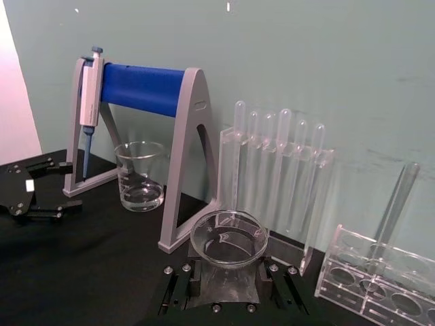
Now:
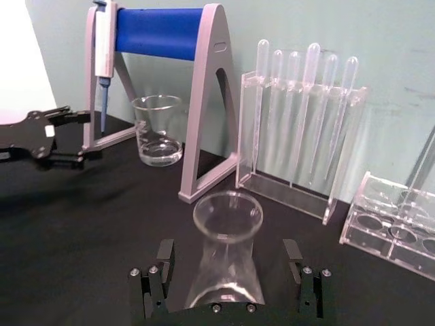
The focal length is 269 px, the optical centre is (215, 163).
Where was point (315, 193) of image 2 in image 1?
[291, 241]
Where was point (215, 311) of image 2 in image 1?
on the gripper
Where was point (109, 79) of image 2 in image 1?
[93, 127]
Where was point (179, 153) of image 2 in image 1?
[160, 197]
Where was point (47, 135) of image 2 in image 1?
[27, 190]
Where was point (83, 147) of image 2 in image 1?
[64, 190]
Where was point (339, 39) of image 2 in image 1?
[309, 103]
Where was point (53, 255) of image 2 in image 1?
[22, 316]
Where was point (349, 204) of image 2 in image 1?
[323, 254]
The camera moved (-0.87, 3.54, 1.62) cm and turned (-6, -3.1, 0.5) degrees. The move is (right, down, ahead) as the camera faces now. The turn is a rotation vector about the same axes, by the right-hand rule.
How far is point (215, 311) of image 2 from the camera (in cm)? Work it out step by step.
Match in image 1: it moves with the camera, so can't triangulate
Estimated depth ≈ 10.0 cm
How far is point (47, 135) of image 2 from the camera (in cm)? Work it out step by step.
Match in image 1: (27, 190)
Lens distortion: small
Corrected for the turn = (27, 190) rotated by (6, 3.1, -0.5) degrees = (49, 163)
Parallax in y = 163 - 135 = 28 px
Pixels from centre = 163 - 163 = 0 px
Depth = (focal length · move down - pixels from centre · move ahead) / parallax = (269 · 3.54 - 0 · 1.62) / 28 = (952.26 - 0) / 28 = 952.26 / 28 = 34.0 cm
